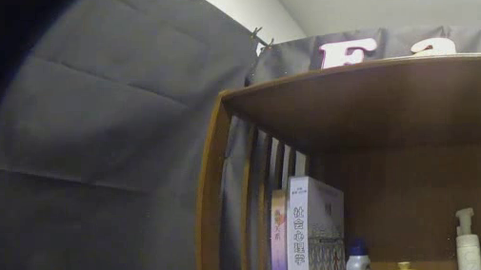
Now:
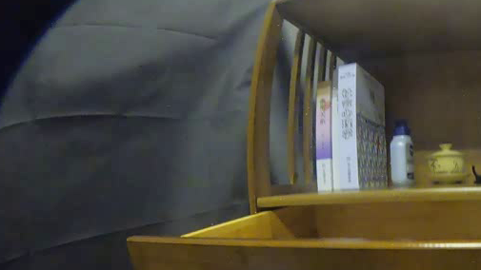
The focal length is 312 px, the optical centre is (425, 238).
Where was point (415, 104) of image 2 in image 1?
[378, 206]
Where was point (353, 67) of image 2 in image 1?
[305, 182]
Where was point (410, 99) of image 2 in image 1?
[372, 201]
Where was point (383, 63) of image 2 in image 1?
[346, 159]
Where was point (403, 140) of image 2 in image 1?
[359, 260]
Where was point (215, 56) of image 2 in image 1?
[186, 124]
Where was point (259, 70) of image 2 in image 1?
[204, 191]
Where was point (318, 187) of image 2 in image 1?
out of view
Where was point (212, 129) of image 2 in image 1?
[181, 207]
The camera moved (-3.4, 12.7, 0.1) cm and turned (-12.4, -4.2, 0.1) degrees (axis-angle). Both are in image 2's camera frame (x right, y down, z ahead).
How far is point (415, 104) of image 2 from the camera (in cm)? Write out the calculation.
Match in image 1: (378, 206)
Lens distortion: too large to triangulate
Depth by eye ~ 63.9 cm
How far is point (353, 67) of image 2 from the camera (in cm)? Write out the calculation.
Match in image 1: (305, 182)
Lens distortion: too large to triangulate
Depth by eye ~ 44.1 cm
